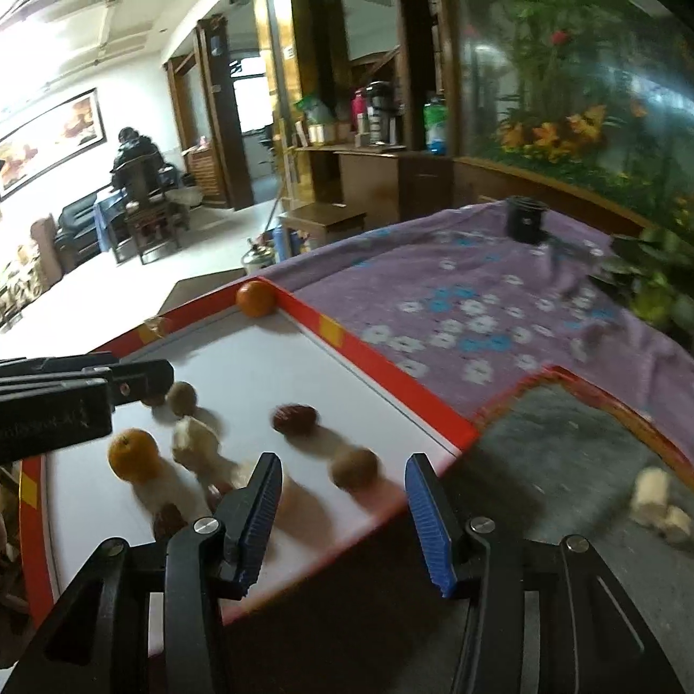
Q1. Give an estimate of the distance between the orange at pixel (132, 454) and the brown round fruit at pixel (354, 468).
A1. 125 mm

Q2. What's the minimum gripper opening that fits around the brown round fruit at pixel (354, 468)?
A2. 25 mm

Q3. How much distance separates the camera from the orange at pixel (132, 454)?
A3. 156 mm

Q4. Estimate the camera's range to the brown round fruit at pixel (354, 468).
A4. 156 mm

